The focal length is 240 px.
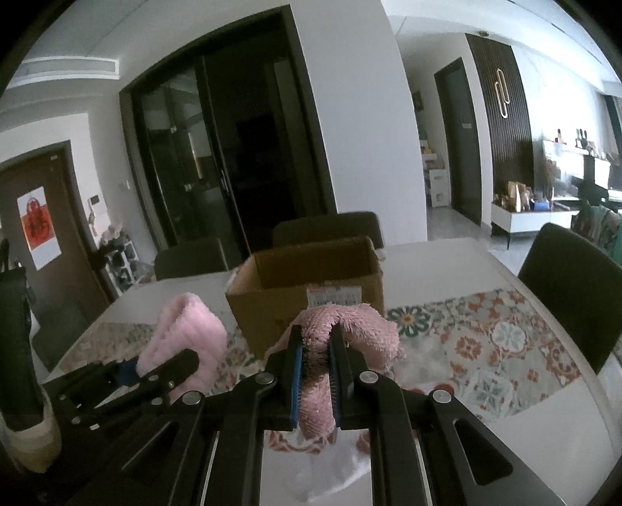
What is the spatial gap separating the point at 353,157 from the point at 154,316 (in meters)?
1.323

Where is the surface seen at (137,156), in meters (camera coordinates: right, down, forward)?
(-1.504, -0.944, 1.455)

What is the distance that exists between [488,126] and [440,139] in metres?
1.347

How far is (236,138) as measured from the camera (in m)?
1.475

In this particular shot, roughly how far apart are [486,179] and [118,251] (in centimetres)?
378.3

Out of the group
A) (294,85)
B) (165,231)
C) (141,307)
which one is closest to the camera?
(141,307)

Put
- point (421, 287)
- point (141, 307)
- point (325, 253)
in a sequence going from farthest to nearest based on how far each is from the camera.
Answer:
point (141, 307), point (421, 287), point (325, 253)

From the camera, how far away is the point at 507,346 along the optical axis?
29.8 cm

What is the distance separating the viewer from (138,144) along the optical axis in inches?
56.61

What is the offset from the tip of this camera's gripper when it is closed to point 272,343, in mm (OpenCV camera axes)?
(-72, 90, 258)

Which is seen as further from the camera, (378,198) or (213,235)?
(213,235)

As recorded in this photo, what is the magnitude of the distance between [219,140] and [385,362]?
5.956 ft

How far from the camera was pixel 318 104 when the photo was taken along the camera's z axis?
47.40 inches

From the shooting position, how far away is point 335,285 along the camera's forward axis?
12.58 inches

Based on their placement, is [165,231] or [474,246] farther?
[165,231]

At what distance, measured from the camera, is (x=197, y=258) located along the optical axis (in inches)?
34.35

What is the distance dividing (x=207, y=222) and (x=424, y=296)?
5.750 ft

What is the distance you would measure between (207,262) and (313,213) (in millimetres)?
996

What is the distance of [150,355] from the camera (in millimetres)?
136

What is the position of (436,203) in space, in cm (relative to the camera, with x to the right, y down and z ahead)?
(187.3, -99.1, 324.2)

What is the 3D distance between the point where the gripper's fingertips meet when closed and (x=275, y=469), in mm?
248

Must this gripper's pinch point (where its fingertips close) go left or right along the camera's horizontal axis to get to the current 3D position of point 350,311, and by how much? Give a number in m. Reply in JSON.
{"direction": "right", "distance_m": 0.019}

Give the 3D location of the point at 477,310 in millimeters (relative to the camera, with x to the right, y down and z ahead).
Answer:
(330, 84, 398)

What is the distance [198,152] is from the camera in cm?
150.7

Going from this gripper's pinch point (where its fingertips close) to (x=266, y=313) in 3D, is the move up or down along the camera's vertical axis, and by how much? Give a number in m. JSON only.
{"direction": "down", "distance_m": 0.033}

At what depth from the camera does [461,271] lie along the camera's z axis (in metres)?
0.523
